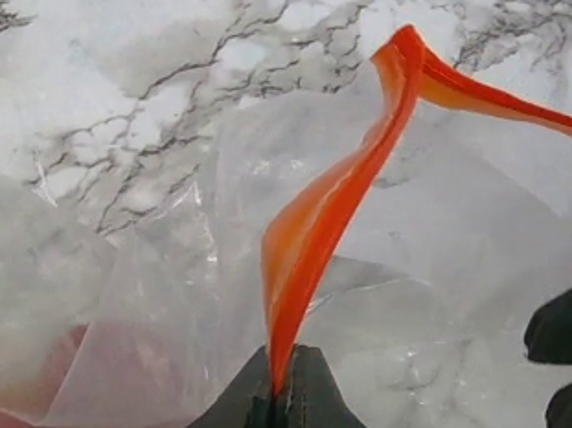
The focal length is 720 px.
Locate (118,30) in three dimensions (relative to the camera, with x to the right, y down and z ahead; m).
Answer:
(-0.062, -0.068, 0.278)

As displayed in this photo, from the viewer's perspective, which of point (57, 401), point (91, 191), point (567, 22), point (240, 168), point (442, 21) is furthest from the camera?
point (567, 22)

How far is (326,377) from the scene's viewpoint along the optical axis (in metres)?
0.12

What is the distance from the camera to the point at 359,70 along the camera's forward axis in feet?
1.08

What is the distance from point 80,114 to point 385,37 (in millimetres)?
150

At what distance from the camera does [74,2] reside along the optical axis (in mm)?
273

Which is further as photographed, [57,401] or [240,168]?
[240,168]

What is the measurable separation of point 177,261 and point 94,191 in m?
0.04

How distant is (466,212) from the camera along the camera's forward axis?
13.26 inches

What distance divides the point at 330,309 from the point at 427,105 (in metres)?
0.12

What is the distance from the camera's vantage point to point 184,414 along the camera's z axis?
0.814 feet

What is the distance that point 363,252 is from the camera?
0.992ft

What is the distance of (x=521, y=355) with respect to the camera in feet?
1.08

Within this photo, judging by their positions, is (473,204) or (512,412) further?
(473,204)

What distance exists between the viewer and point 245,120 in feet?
0.96

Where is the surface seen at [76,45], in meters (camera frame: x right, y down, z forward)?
(-0.075, -0.060, 0.268)

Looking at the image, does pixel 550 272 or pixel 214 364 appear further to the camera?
pixel 550 272

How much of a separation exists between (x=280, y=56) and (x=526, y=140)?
14.2cm

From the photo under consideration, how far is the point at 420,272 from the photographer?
0.31m

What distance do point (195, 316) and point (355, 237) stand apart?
78 mm

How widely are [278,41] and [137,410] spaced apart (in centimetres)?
16.3

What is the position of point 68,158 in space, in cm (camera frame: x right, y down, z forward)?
(-7.5, -1.9, 25.6)

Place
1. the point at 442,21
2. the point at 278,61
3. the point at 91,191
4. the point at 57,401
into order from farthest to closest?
the point at 442,21
the point at 278,61
the point at 91,191
the point at 57,401
